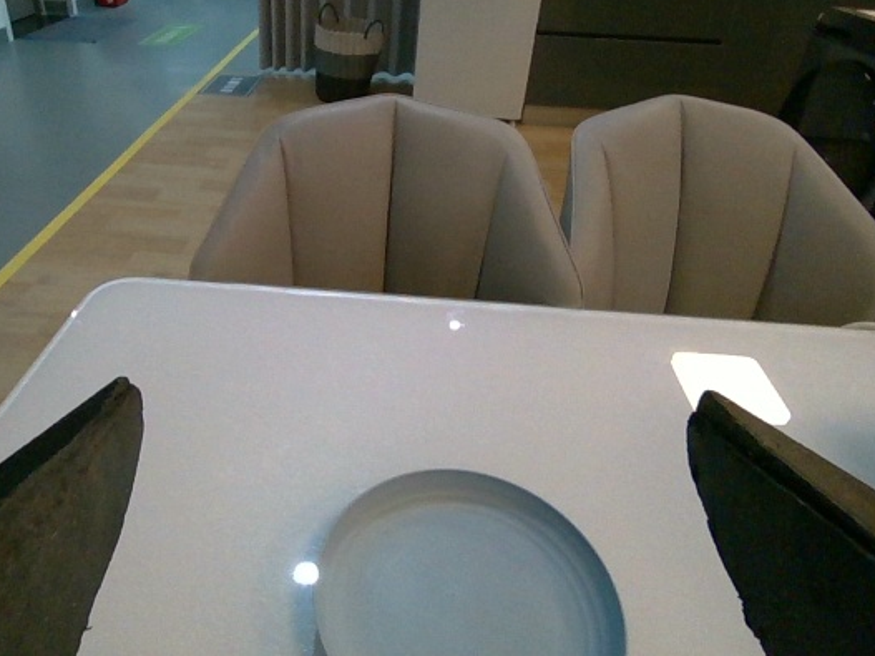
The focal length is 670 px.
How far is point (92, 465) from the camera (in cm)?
8.2
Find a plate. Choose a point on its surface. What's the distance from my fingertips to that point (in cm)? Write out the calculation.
Where the fingertips would meet: pixel (409, 406), depth ≈ 10.2 cm
Plate: pixel (469, 563), depth ≈ 46.1 cm
Forward = object depth - fingertip depth = 46.1 - 10.2 = 35.9 cm
Right of the fingertips ≈ 7.4 cm
Down from the fingertips ≈ 18.6 cm
Straight-line distance = √(forward² + right² + down²) = √(35.9² + 7.4² + 18.6²) = 41.1 cm
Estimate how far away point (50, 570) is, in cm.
7.5
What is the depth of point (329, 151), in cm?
84.1
